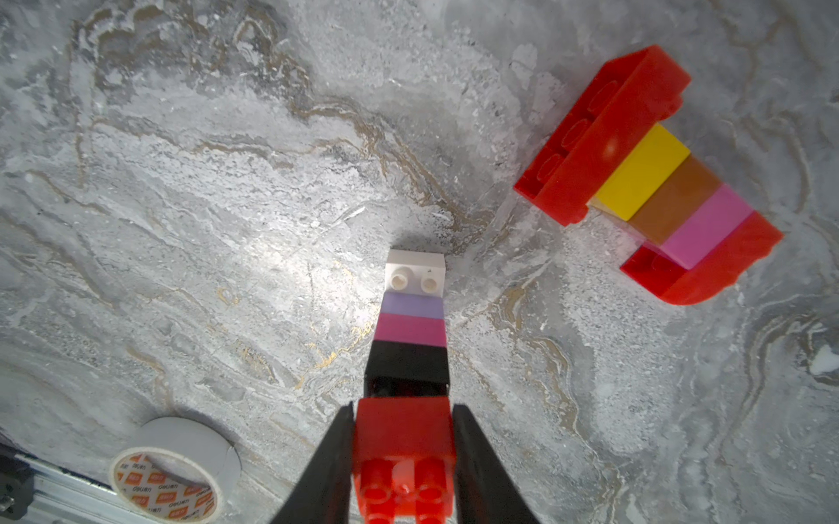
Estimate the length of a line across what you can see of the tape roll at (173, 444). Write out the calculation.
Actual size ≈ 7.7 cm
Opposite edges: (127, 446), (226, 496)
Size in pixels = √((226 - 127)² + (496 - 446)²) = 111 px
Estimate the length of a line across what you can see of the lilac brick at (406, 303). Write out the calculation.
Actual size ≈ 3.0 cm
Opposite edges: (381, 301), (443, 308)
Size in pixels = √((443 - 381)² + (308 - 301)²) = 62 px
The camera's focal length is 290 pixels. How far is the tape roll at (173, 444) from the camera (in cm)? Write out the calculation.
Depth = focal length × actual size / size in pixels = 290 × 7.7 / 111 = 20.1 cm
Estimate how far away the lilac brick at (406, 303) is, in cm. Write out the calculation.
Depth = focal length × actual size / size in pixels = 290 × 3.0 / 62 = 14.0 cm
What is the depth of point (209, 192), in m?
0.16
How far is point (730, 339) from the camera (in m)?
0.18
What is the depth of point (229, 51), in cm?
13.7
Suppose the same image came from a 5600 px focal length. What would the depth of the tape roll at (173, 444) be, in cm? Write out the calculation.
Depth = focal length × actual size / size in pixels = 5600 × 7.7 / 111 = 388.5 cm
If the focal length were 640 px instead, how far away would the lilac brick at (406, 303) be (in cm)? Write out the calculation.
Depth = focal length × actual size / size in pixels = 640 × 3.0 / 62 = 31.0 cm
